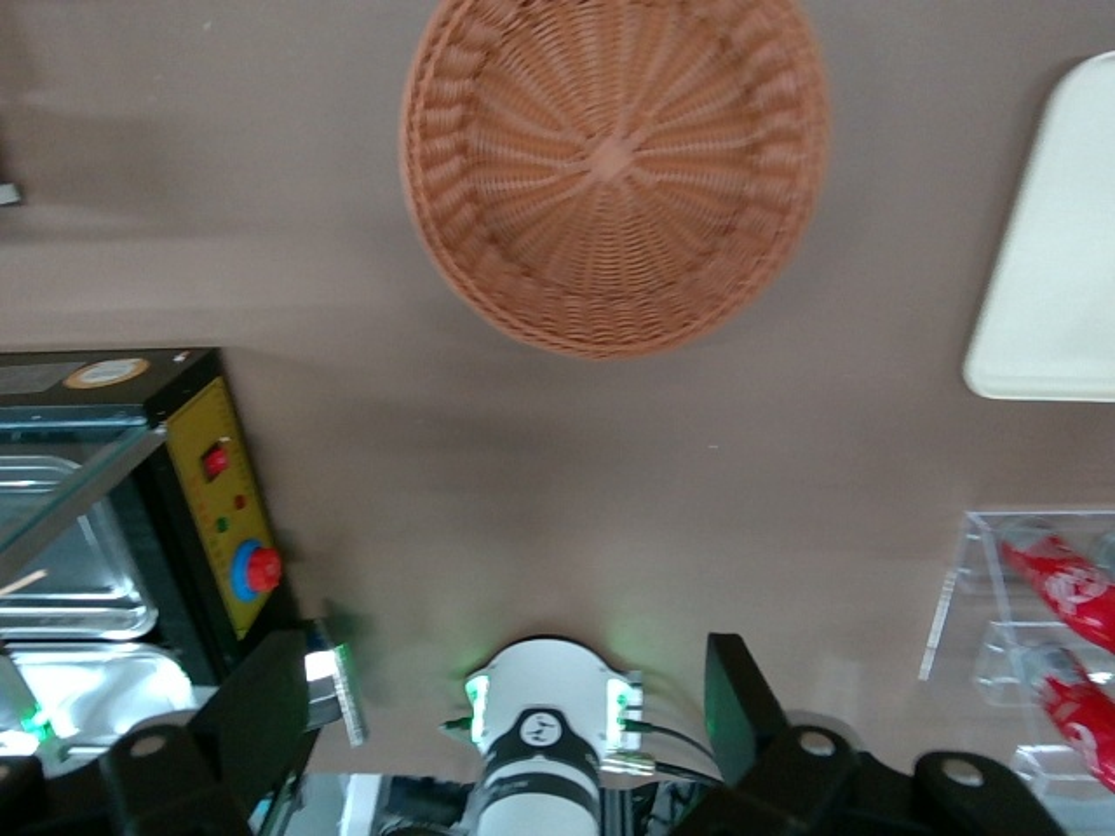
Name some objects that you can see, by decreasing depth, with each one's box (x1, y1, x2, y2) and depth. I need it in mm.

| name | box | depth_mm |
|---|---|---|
| silver metal tray | [9, 643, 199, 773] | 667 |
| silver metal tray | [0, 455, 157, 639] | 605 |
| white plastic tray | [965, 52, 1115, 401] | 567 |
| red bottle | [1023, 646, 1115, 792] | 561 |
| red bottle | [1000, 517, 1115, 653] | 559 |
| black and yellow machine | [0, 348, 300, 684] | 526 |
| round wicker basket | [401, 0, 828, 359] | 515 |

